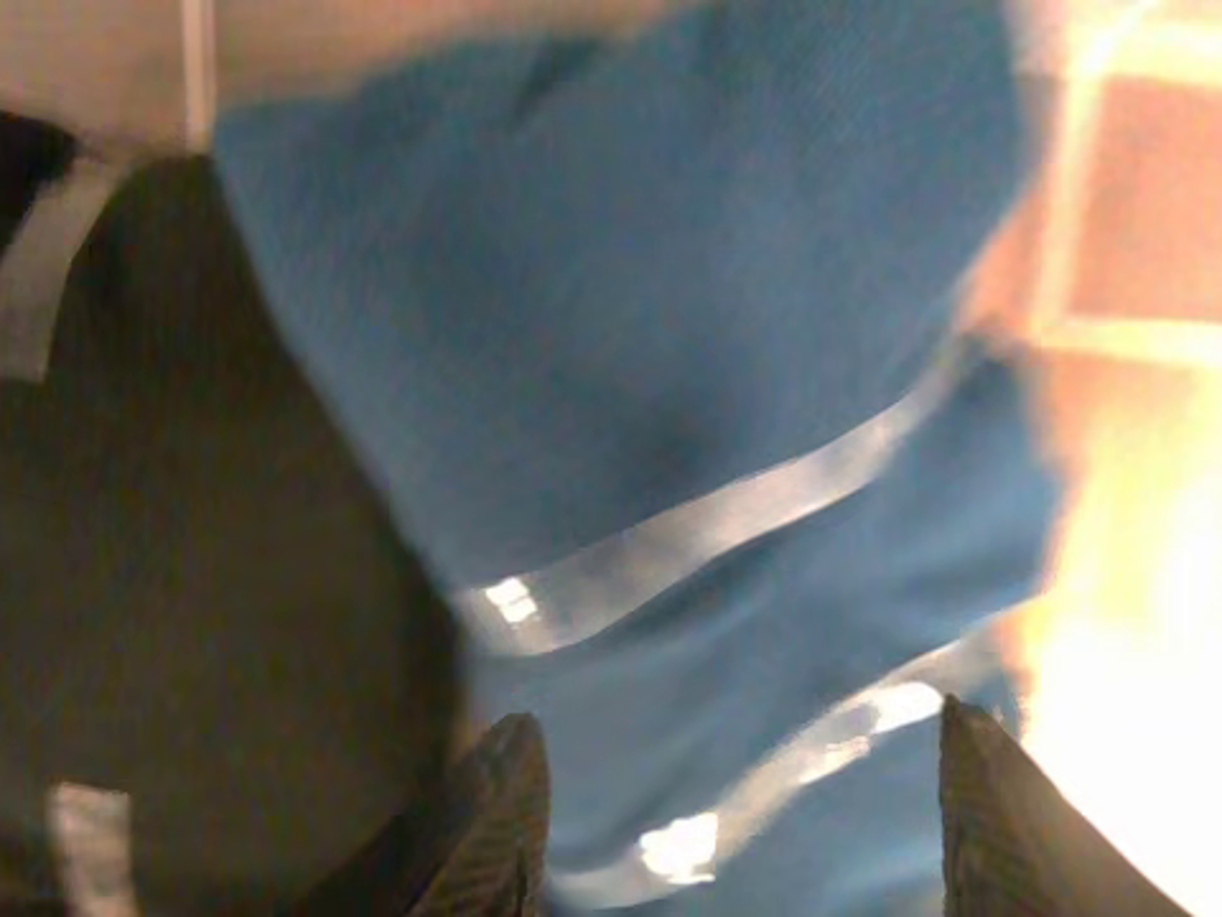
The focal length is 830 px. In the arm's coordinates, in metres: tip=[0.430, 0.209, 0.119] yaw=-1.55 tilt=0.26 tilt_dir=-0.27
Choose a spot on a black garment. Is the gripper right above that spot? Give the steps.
Black garment: at (182, 650)
Spot straight below the gripper: (679, 546)
Offset right in the image: about -0.096 m
Offset up in the image: about -0.014 m
Image right, in the arm's axes = (cos(yaw), sin(yaw)) = (cos(-1.55), sin(-1.55)) = (0.021, -1.000)
Image up, in the arm's axes = (-sin(yaw), cos(yaw)) = (1.000, 0.021)
Move = offset right * image right + offset up * image up = -0.096 * (0.021, -1.000) + (-0.014) * (1.000, 0.021) = (-0.016, 0.096) m
New position = tip + move = (0.430, 0.209) + (-0.016, 0.096) = (0.414, 0.305) m
Distance to move = sqrt((-0.016)^2 + 0.096^2) = 0.097 m
Lined up (within 0.02 m)? 0.097 >= 0.02, so no
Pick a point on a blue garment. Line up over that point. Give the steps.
Blue garment: at (617, 250)
Spot straight below the gripper: (679, 546)
Offset right in the image: about -0.013 m
Offset up in the image: about 0.062 m
Image right, in the arm's axes = (cos(yaw), sin(yaw)) = (cos(-1.55), sin(-1.55)) = (0.021, -1.000)
Image up, in the arm's axes = (-sin(yaw), cos(yaw)) = (1.000, 0.021)
Move = offset right * image right + offset up * image up = -0.013 * (0.021, -1.000) + 0.062 * (1.000, 0.021) = (0.062, 0.014) m
New position = tip + move = (0.430, 0.209) + (0.062, 0.014) = (0.492, 0.223) m
Distance to move = sqrt(0.062^2 + 0.014^2) = 0.064 m
Lined up already (within 0.02 m)? 0.064 >= 0.02, so no
